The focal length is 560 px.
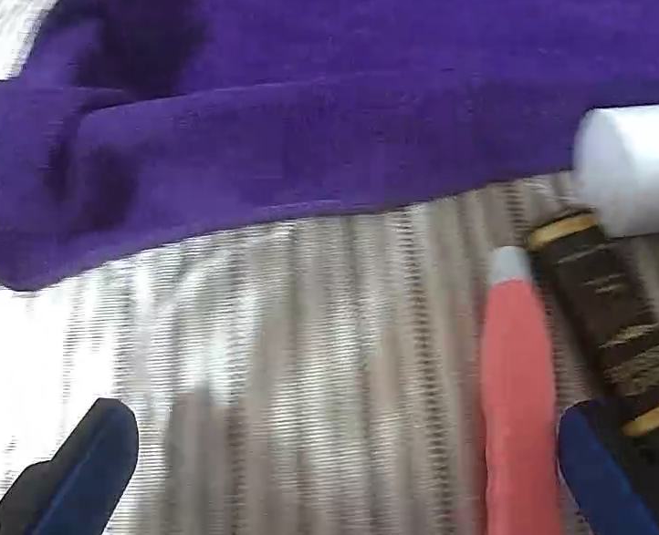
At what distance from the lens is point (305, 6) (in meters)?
0.199

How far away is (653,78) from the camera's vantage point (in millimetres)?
129

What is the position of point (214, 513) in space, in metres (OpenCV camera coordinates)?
(-0.026, 0.056, 0.118)

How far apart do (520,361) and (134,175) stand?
0.350 feet

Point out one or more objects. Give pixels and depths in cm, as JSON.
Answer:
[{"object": "black-and-gold tube", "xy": [622, 329], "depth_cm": 12.3}, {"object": "pink tube", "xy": [519, 432], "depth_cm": 11.5}, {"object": "purple towel", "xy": [402, 77], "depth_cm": 13.0}]

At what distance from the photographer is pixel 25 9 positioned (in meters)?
0.234

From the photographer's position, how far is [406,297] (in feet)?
0.465

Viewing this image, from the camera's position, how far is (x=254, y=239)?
15.4 centimetres

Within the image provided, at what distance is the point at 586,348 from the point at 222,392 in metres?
0.090

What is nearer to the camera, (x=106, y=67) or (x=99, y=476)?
(x=99, y=476)

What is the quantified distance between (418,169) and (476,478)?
7.9 cm

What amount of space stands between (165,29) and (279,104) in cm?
8.9

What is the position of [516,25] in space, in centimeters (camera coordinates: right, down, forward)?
(7.0, -9.1, 18.8)

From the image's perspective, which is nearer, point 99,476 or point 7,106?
point 99,476

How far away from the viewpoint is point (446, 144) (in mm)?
140

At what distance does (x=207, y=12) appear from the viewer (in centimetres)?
20.2

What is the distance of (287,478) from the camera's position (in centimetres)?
12.1

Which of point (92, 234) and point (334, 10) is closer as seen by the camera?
point (92, 234)
